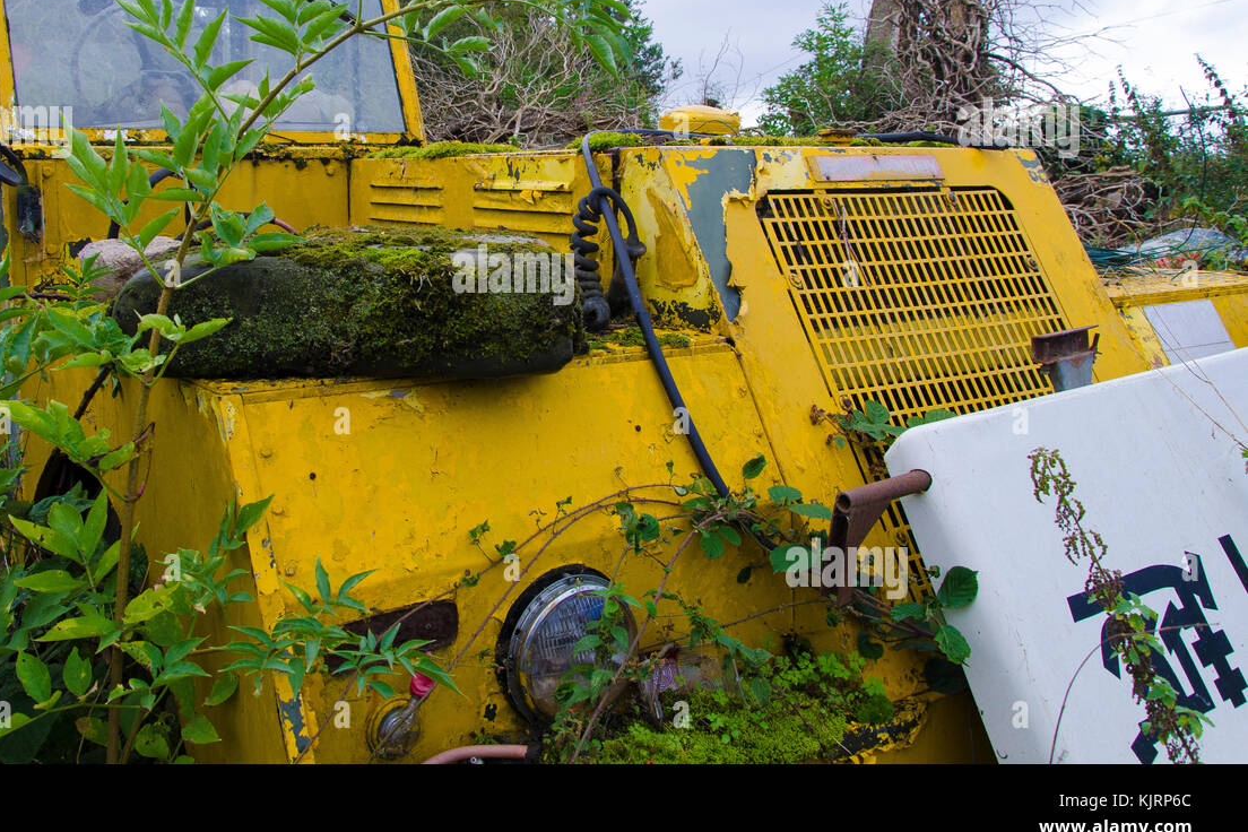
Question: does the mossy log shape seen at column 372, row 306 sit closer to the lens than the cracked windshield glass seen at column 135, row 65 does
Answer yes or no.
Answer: Yes

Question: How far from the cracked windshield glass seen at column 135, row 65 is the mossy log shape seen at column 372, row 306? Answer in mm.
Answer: 1406 millimetres

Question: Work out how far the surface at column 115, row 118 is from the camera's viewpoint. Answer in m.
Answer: 2.505 metres

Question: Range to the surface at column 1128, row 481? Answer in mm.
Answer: 1677 millimetres

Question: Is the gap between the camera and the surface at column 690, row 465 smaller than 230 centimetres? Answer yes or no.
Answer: Yes

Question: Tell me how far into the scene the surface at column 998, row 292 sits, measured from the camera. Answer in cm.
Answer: 205.7 centimetres

